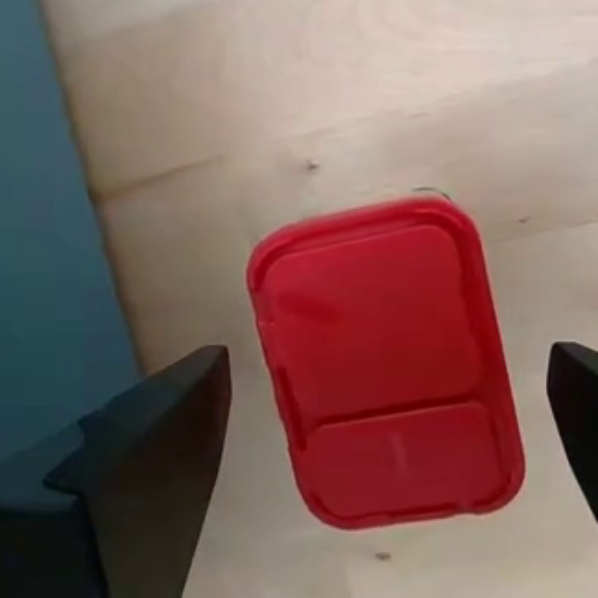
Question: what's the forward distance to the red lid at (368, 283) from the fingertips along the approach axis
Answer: 0.019 m along the approach axis.

